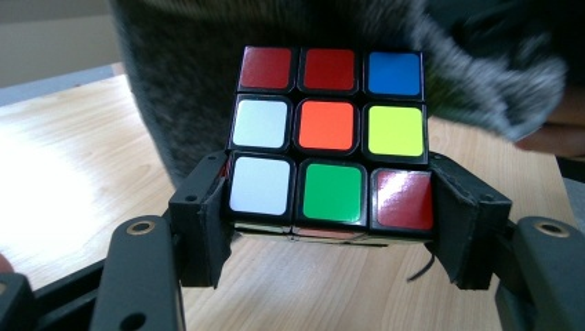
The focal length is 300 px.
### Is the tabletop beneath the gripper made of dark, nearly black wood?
No, the tabletop has a light wood appearance.

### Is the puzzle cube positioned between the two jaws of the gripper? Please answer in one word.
Yes

### I'm wondering how far the point at column 413, row 196 is from the point at column 2, row 222. I need it in centimetres. Tell me briefly.
I'd say 27.8 cm.

### Please compute the straight-line distance between the cube near column 330, row 138 and the point at column 331, row 69. I need it in centimetres. Tell me briefly.
Approximately 2.3 cm.

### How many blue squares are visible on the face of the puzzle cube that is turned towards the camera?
There is one blue square on that face.

